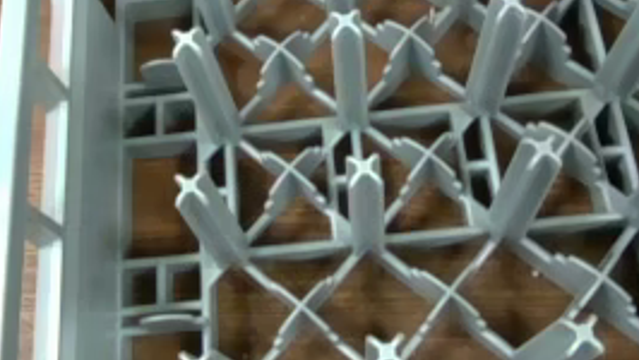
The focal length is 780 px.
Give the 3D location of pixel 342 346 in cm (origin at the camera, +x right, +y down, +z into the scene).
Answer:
(0.8, 6.3, 30.0)

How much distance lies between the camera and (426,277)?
0.297 metres

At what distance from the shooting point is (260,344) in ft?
0.999

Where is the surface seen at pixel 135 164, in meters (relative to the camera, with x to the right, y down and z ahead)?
(-0.079, -0.007, 0.334)

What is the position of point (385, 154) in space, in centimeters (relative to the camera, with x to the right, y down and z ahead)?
(2.7, -1.1, 32.4)

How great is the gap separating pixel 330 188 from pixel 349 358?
66 mm

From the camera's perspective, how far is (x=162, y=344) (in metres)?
0.308

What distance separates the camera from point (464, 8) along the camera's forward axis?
33.8cm

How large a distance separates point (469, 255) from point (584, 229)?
45 mm

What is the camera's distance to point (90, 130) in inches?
11.51

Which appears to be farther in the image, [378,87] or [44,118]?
[378,87]

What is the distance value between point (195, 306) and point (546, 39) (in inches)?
6.99

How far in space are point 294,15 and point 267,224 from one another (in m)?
0.100

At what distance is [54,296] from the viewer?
0.249 m

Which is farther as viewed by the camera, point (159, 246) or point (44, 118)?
point (159, 246)

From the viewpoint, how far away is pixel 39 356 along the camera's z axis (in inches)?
9.50

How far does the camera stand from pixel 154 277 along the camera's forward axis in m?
0.312

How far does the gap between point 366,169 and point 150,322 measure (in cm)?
12.2

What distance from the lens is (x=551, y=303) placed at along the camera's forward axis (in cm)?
30.4

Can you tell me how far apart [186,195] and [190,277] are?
0.285 feet

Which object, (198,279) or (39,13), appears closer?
(39,13)
